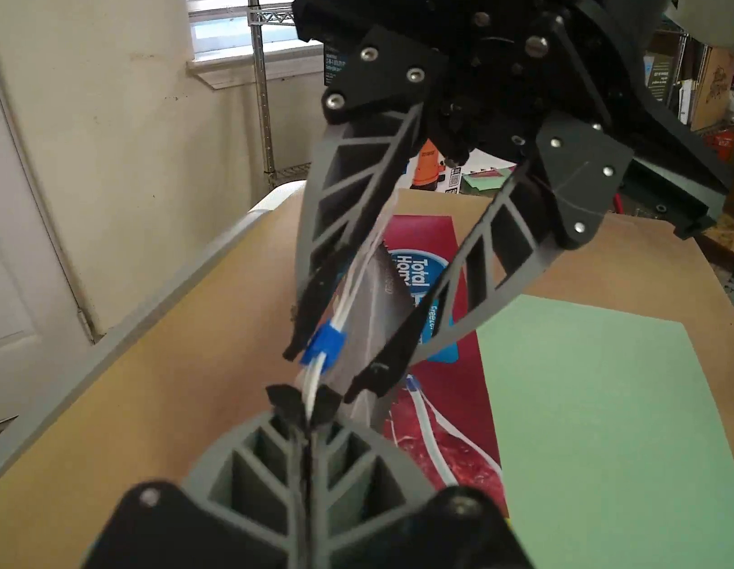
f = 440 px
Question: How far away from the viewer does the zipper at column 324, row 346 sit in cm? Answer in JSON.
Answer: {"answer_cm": 12}

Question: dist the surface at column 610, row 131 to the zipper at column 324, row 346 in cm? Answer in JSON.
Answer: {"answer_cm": 11}

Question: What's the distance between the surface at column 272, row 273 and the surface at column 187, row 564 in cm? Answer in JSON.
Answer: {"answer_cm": 34}

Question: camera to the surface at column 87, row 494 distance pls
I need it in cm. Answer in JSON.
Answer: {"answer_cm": 20}

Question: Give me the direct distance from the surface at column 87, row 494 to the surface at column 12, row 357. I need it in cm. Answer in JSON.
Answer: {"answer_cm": 114}

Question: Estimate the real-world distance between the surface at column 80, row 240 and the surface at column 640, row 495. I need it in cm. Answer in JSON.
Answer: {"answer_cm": 114}

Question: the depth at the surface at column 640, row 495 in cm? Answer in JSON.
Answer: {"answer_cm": 22}

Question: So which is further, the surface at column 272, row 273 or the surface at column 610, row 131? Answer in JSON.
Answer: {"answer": "surface at column 272, row 273"}

